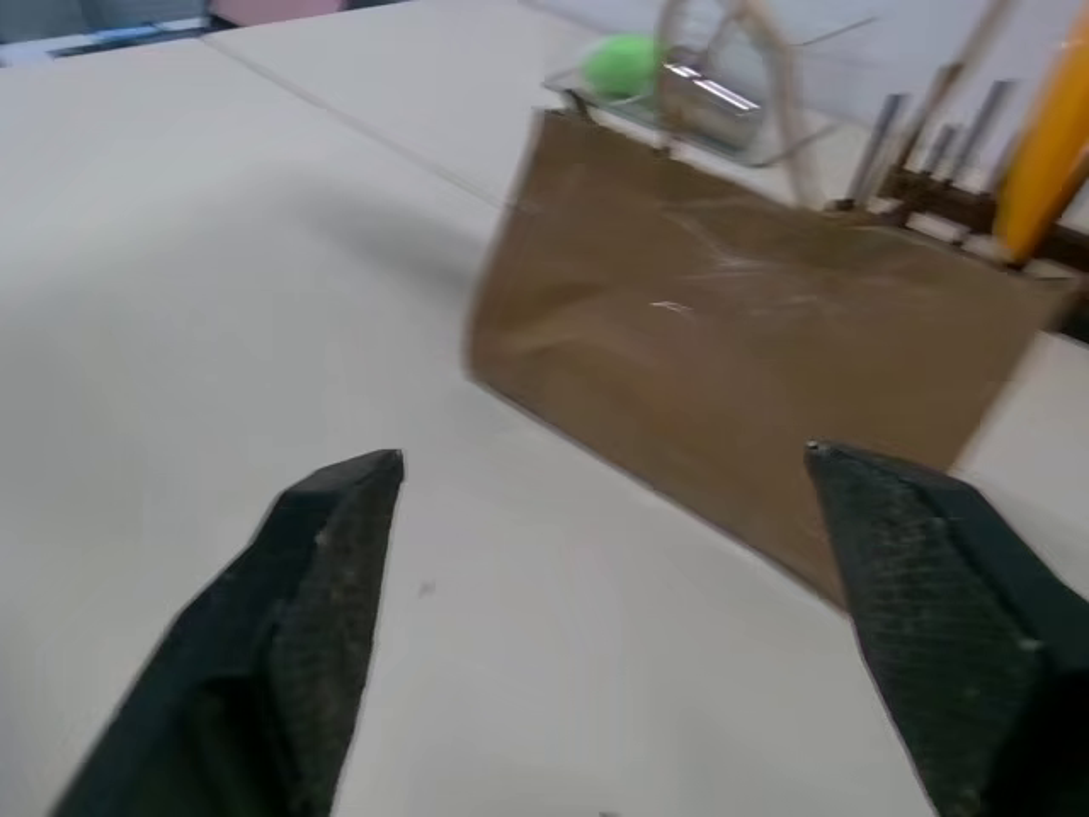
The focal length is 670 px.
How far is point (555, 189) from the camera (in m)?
0.287
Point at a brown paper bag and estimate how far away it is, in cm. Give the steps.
Location: (698, 327)
Opposite edges: (486, 273), (960, 449)
Apparent size = sqrt((960 - 486)^2 + (449 - 273)^2) = 506 px
Actual size ≈ 20.5 cm
Distance = focal length * actual size / apparent size = 670 * 20.5 / 506 = 27.1 cm
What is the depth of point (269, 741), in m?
0.061
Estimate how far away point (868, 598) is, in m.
0.085
